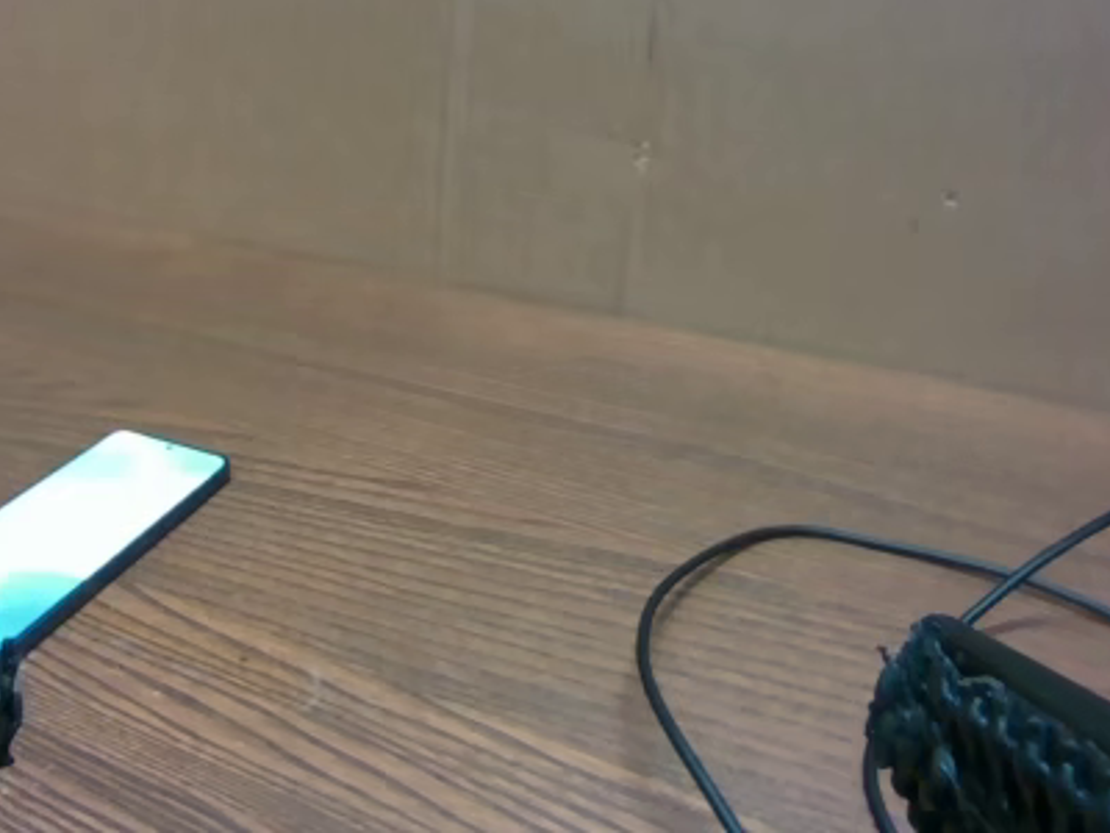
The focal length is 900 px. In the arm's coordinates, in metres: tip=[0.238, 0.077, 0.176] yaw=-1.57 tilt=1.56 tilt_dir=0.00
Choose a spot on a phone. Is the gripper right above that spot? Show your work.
Phone: at (51, 545)
Going straight down, the gripper lands: below the image
Error right in the image: about -0.175 m
Error up in the image: about 0.238 m
Image right, in the arm's axes = (cos(yaw), sin(yaw)) = (cos(-1.57), sin(-1.57)) = (0.001, -1.000)
Image up, in the arm's axes = (-sin(yaw), cos(yaw)) = (1.000, 0.001)
Move = error right * image right + error up * image up = -0.175 * (0.001, -1.000) + 0.238 * (1.000, 0.001) = (0.238, 0.175) m
Goal = tip + move = (0.238, 0.077) + (0.238, 0.175) = (0.476, 0.252) m
Distance to move = sqrt(0.238^2 + 0.175^2) = 0.295 m
Lined up (within 0.02 m)? 0.295 >= 0.02, so no
